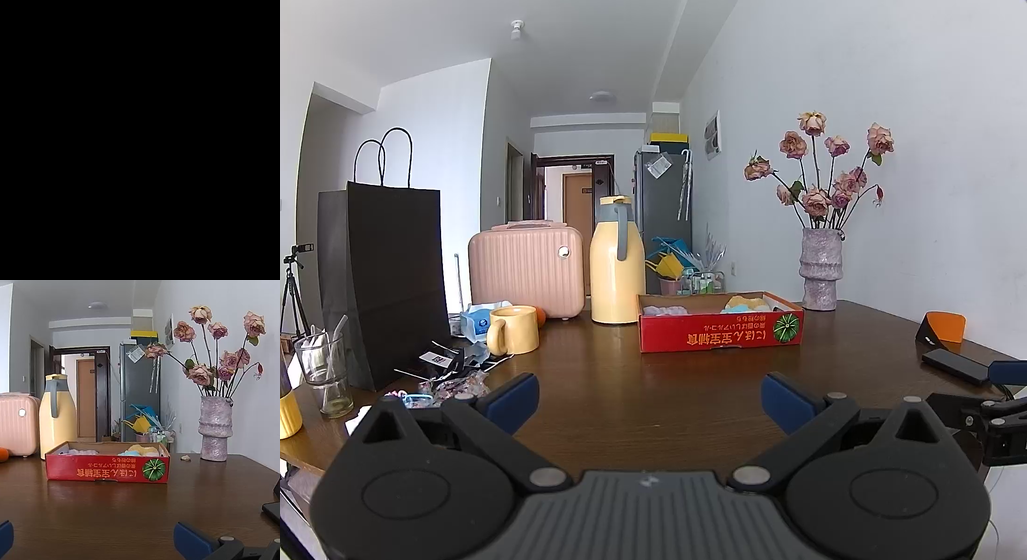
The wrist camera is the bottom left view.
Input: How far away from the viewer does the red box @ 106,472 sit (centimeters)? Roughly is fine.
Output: About 62cm from the camera.
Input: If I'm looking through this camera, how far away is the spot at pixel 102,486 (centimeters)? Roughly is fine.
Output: It's 59cm away.
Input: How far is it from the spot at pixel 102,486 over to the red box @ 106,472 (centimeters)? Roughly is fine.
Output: Just about 4cm.
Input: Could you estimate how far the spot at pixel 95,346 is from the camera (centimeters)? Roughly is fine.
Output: Close to 507cm.
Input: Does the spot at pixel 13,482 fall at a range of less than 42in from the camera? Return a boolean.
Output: True
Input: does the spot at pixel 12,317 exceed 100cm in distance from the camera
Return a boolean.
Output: True
